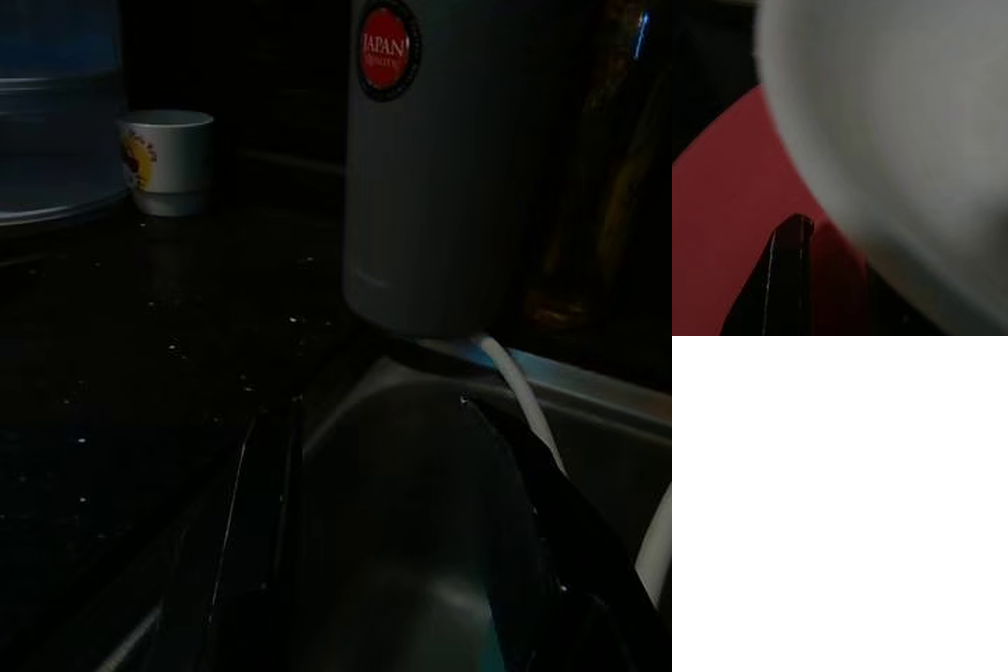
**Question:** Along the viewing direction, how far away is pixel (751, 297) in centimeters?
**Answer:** 7.5

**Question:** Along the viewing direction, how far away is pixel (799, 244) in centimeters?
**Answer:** 8.2

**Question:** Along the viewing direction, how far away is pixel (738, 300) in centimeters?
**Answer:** 7.5

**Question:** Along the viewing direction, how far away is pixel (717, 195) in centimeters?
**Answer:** 11.4

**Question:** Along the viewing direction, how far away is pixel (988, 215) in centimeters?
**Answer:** 9.7

